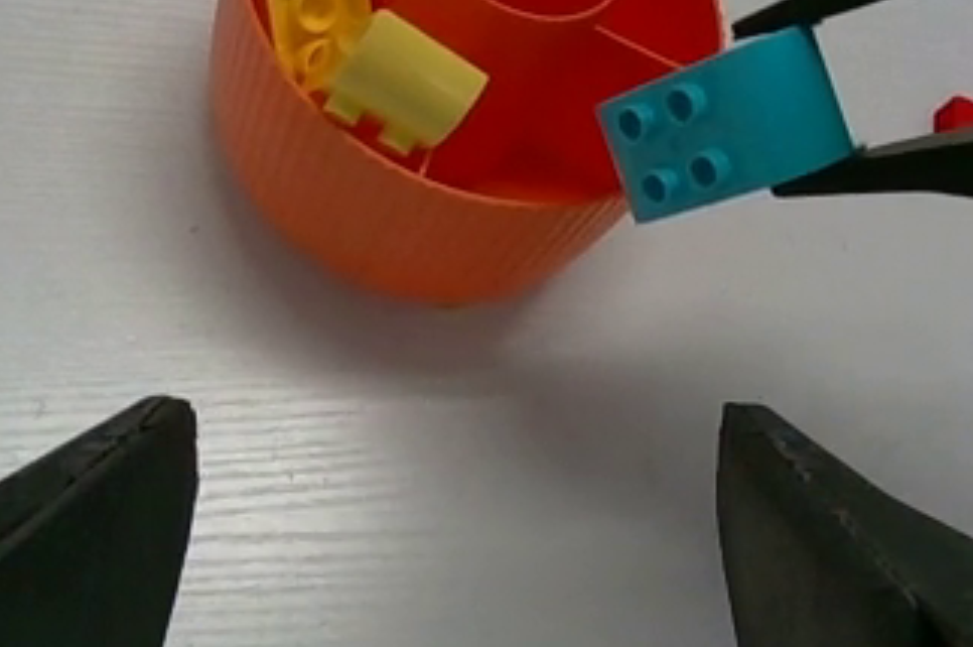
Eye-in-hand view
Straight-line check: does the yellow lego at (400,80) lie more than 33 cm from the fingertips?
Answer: No
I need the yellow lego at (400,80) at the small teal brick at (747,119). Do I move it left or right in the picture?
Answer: Right
